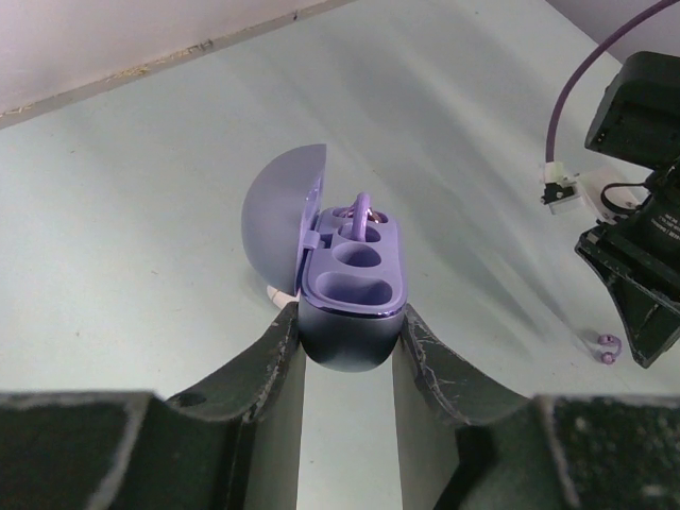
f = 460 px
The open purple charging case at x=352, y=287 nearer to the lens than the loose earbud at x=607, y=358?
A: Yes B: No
A
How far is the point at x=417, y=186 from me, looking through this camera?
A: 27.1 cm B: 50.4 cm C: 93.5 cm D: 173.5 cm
B
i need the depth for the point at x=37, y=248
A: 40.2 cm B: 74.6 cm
A
